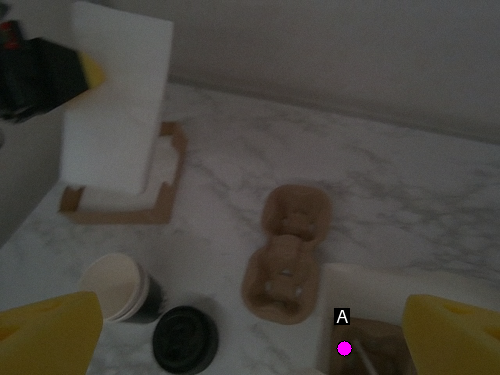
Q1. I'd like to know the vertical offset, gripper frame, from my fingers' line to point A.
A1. Down by 272mm.

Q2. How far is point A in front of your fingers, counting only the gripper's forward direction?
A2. 199mm.

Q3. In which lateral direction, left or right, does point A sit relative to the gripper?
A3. Right.

